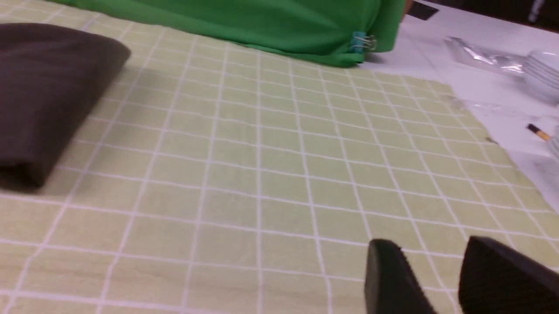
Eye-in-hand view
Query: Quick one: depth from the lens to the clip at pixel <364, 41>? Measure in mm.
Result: 628
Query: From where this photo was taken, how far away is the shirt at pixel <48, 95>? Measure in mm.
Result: 344
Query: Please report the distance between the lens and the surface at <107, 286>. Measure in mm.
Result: 246
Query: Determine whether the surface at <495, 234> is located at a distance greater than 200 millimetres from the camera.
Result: yes
